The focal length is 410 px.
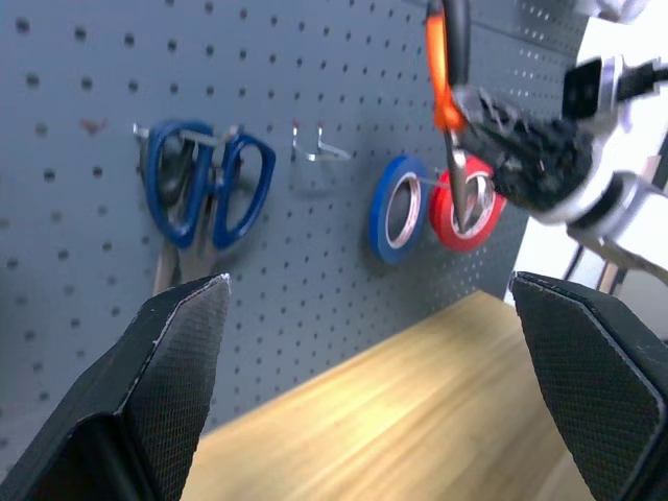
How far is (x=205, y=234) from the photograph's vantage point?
28.3 cm

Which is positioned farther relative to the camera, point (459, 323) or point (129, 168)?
point (459, 323)

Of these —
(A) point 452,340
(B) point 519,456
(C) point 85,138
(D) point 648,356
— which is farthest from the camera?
(A) point 452,340

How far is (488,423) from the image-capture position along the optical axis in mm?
448

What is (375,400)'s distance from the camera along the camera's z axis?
0.454m

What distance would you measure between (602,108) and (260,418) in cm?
39.1

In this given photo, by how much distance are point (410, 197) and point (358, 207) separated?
0.079 m

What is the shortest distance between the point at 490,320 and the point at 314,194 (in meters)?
0.394

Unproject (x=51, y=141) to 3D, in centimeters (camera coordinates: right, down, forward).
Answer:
(-16.0, -6.5, 23.2)

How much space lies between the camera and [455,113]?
278 millimetres

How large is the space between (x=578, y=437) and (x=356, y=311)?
1.332ft

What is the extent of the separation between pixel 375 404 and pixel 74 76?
394mm

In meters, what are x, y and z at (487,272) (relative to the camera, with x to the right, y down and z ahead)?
(0.268, 0.032, 0.702)

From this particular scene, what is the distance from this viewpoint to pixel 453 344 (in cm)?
56.1

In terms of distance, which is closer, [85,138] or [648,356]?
[648,356]

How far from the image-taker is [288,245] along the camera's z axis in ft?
1.231

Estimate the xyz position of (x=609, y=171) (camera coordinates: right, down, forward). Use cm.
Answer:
(18.8, -5.6, 27.4)

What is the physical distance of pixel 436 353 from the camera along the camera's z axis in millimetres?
540

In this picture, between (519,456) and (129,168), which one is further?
(519,456)

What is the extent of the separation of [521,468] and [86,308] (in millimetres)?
416

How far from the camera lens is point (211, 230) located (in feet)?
0.924

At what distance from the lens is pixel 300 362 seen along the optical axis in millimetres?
447

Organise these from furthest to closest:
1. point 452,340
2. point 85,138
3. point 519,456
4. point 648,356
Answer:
point 452,340 > point 519,456 > point 85,138 > point 648,356
